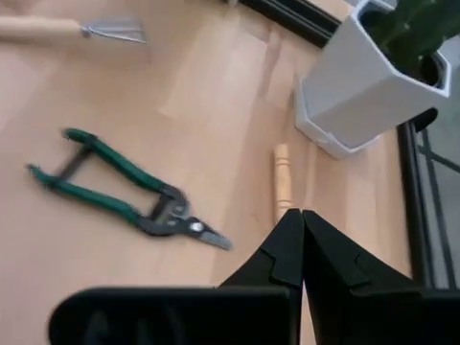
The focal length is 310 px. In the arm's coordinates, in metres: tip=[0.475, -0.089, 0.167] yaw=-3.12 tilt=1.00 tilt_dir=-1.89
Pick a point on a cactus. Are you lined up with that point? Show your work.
Cactus: at (420, 24)
Where the gripper would land if lowered vertically: (182, 301)
Gap right in the picture ≈ 0.144 m
Gap up in the picture ≈ 0.227 m
Picture right, in the arm's axes = (cos(yaw), sin(yaw)) = (cos(-3.12), sin(-3.12)) = (-1.000, -0.022)
Picture up, in the arm's axes = (-sin(yaw), cos(yaw)) = (0.022, -1.000)
Move = gap right · picture right + gap up · picture up = 0.144 · (-1.000, -0.022) + 0.227 · (0.022, -1.000) = (-0.139, -0.230) m
Target = tip + move = (0.475, -0.089) + (-0.139, -0.230) = (0.336, -0.319) m
Length of the move = √((-0.139)² + (-0.230)²) = 0.269 m
Lined up (within 0.02 m)? 0.269 ≥ 0.02, so no
